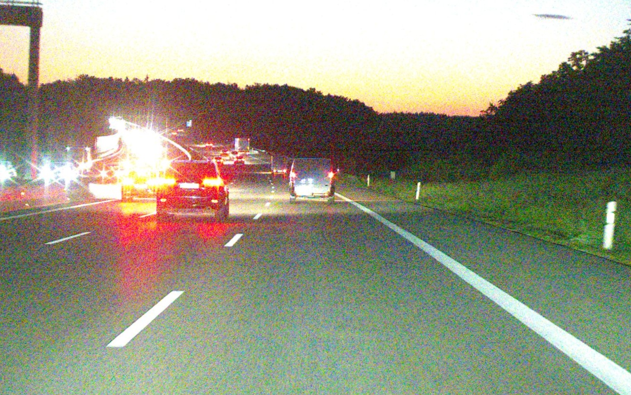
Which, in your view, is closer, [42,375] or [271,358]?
[42,375]

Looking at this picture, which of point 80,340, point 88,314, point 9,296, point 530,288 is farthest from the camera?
point 530,288

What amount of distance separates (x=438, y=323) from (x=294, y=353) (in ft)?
9.87

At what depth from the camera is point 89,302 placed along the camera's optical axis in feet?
59.0

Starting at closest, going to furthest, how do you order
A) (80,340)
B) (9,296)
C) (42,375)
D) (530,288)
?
1. (42,375)
2. (80,340)
3. (9,296)
4. (530,288)

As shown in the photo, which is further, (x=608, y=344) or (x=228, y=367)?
(x=608, y=344)

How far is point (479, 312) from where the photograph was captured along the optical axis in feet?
57.1

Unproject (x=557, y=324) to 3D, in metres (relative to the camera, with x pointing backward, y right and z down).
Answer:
(-16.17, 2.39, 1.25)

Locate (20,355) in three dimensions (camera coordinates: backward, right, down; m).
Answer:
(-13.03, -2.33, 1.24)

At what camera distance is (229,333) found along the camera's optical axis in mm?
14739

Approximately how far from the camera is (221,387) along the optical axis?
11322mm

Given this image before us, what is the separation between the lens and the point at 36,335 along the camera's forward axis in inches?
571

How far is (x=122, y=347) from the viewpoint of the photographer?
13.7 metres

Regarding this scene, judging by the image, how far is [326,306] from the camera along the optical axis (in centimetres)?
1785

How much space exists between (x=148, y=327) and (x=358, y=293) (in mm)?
4678

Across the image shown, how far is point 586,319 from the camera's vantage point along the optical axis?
1676cm

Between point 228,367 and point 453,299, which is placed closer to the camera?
point 228,367

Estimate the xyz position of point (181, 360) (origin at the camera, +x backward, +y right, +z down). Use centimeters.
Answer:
(-1282, -104, 126)

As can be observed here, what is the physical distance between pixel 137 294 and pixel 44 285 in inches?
72.9

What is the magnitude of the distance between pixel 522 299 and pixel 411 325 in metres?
3.45

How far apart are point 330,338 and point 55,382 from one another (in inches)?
145

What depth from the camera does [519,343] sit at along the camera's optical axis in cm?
1447

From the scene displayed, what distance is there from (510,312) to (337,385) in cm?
631
